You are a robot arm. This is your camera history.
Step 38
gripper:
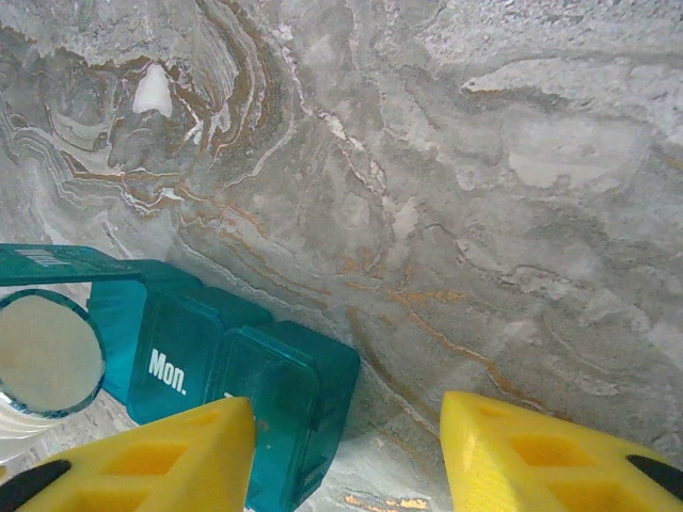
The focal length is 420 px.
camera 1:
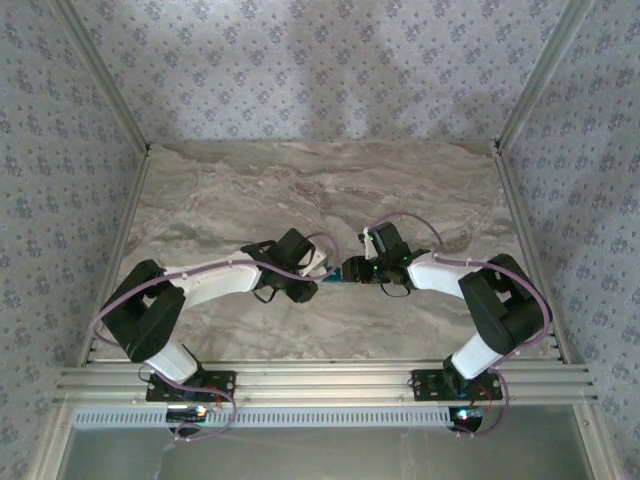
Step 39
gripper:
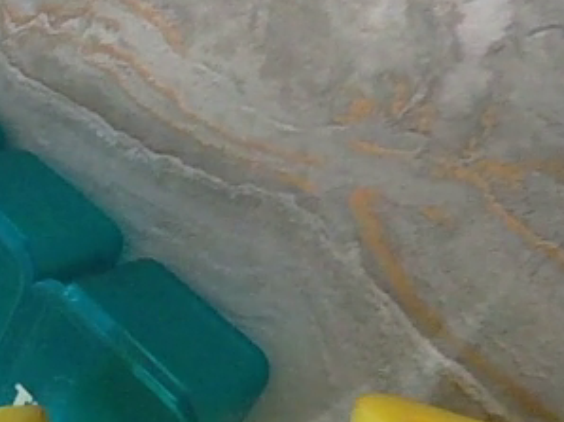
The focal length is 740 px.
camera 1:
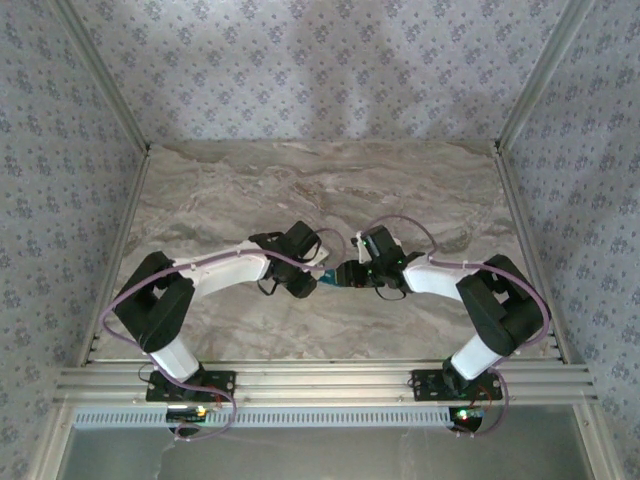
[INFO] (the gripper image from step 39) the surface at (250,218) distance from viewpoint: 10.7 centimeters
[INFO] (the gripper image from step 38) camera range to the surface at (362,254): 10.7 centimeters
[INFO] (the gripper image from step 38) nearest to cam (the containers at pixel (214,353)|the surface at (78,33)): the containers at pixel (214,353)
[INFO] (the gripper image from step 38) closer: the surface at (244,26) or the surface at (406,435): the surface at (406,435)
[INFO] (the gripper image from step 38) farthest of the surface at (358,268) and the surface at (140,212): the surface at (140,212)
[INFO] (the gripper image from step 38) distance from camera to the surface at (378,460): 10.5 centimeters
